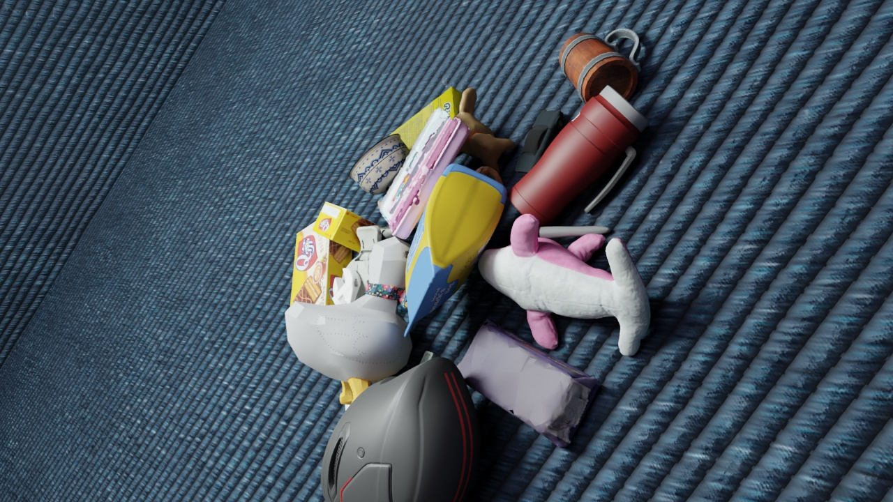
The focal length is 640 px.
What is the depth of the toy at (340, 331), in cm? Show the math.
Opposite edges: (286, 335), (408, 246)
Physical span across the view ≈ 23.1 cm
Span in pixels = √((408 − 286)² + (335 − 246)²) = 151 px
Depth = focal length × physical span / span in pixels = 640 × 23.1 / 151 = 97.9 cm
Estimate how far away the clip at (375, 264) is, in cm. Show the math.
Opposite edges: (360, 226), (360, 297)
Physical span across the view ≈ 12.4 cm
Span in pixels = 297 − 226 = 71 px
Depth = focal length × physical span / span in pixels = 640 × 12.4 / 71 = 111.8 cm
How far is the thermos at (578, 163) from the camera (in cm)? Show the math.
Opposite edges: (626, 100), (520, 213)
Physical span across the view ≈ 21.2 cm
Span in pixels = √((626 − 520)² + (213 − 100)²) = 155 px
Depth = focal length × physical span / span in pixels = 640 × 21.2 / 155 = 87.5 cm
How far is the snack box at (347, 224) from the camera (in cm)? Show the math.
Opposite edges: (313, 224), (360, 248)
Physical span across the view ≈ 9.7 cm
Span in pixels = √((360 − 313)² + (248 − 224)²) = 53 px
Depth = focal length × physical span / span in pixels = 640 × 9.7 / 53 = 117.1 cm
